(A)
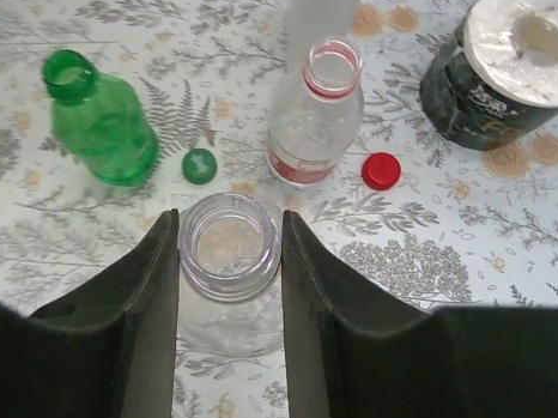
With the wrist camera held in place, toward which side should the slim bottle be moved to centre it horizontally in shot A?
Right.
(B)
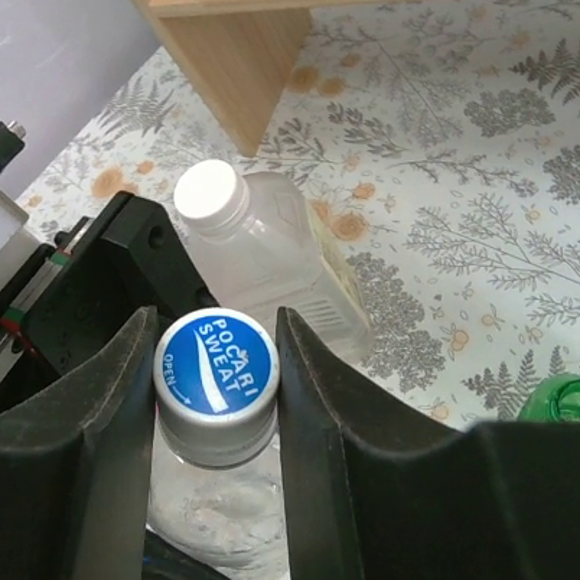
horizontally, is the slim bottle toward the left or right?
Left.
